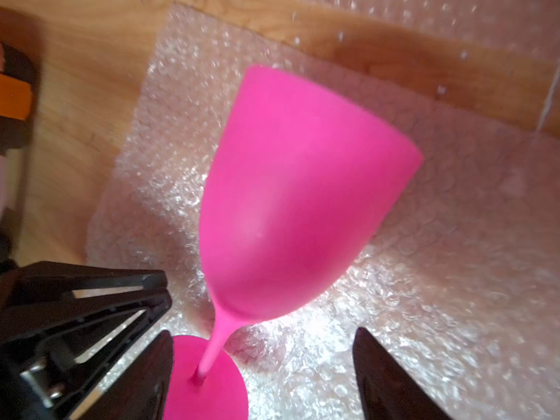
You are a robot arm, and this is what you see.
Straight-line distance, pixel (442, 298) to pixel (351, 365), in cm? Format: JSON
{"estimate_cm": 6.6}
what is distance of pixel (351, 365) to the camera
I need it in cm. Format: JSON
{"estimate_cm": 15.8}
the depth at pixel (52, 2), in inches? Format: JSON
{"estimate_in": 8.5}
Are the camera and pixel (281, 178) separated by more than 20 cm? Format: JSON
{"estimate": false}
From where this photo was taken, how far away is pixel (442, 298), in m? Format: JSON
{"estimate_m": 0.142}
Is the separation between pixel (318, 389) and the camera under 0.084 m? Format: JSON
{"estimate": false}
